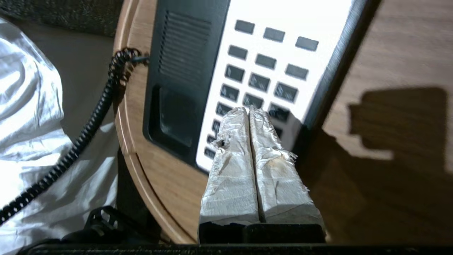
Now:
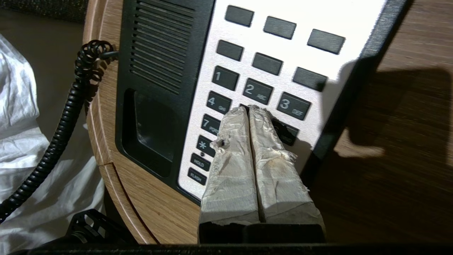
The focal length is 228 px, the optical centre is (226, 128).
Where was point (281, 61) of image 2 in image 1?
[275, 59]
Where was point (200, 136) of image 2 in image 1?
[214, 121]
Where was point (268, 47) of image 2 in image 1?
[266, 49]
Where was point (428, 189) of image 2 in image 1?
[394, 158]
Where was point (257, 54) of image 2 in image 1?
[258, 54]
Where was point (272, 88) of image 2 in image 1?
[269, 79]
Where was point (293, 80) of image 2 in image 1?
[284, 73]
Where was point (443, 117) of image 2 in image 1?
[402, 100]
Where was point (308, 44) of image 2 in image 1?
[295, 45]
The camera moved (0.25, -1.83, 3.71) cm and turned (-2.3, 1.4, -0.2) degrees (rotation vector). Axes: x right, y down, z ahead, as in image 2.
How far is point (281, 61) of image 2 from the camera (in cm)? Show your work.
In image 1: (275, 59)
Lens distortion: small
Corrected for the turn = (275, 59) rotated by (2.3, -1.4, 0.2) degrees = (270, 49)
Disparity in y = 49 - 61 = -12 px
Pixels from centre = 49 - 128 = -79 px
Depth = (focal length * move down - pixels from centre * move ahead) / disparity = (228 * (-1.83) - (-79) * 3.71) / (-12) = (-417.24 - (-293.09)) / (-12) = -124.15 / (-12) = 10.3 cm
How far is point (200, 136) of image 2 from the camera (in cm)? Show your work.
In image 1: (214, 121)
Lens distortion: small
Corrected for the turn = (214, 121) rotated by (2.3, -1.4, 0.2) degrees = (208, 112)
Disparity in y = 112 - 136 = -24 px
Pixels from centre = 112 - 128 = -16 px
Depth = (focal length * move down - pixels from centre * move ahead) / disparity = (228 * (-1.83) - (-16) * 3.71) / (-24) = (-417.24 - (-59.36)) / (-24) = -357.88 / (-24) = 14.9 cm
